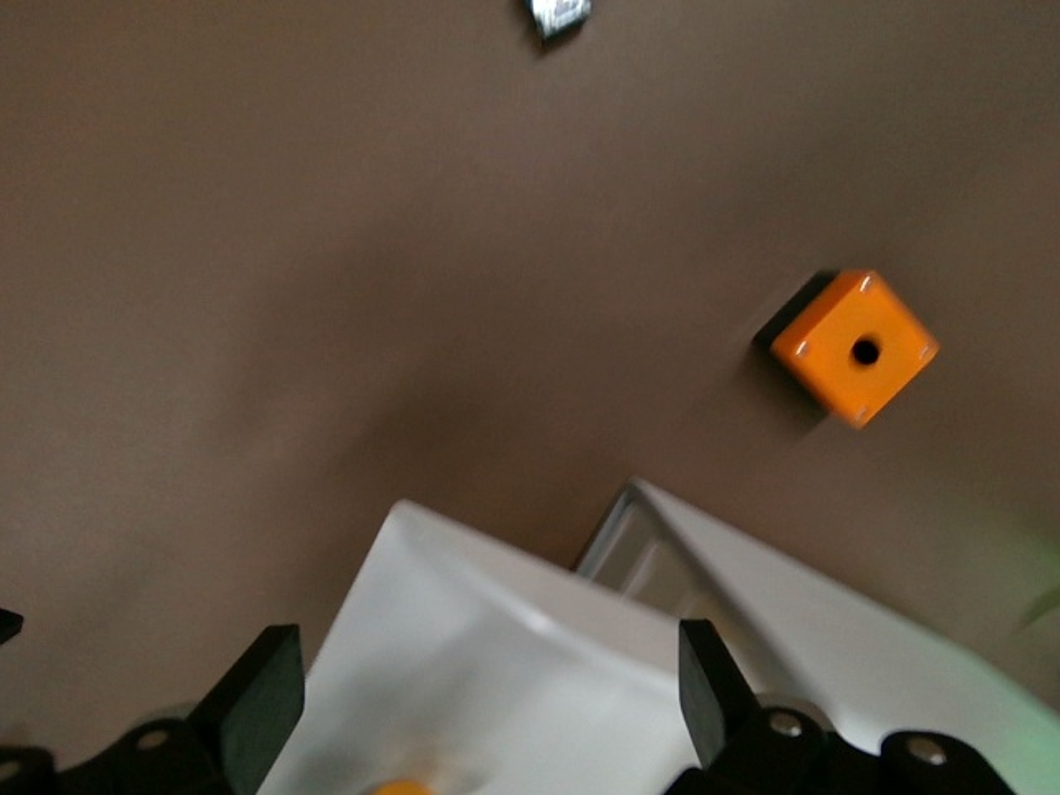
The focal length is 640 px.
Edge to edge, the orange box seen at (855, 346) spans 8.2 centimetres.
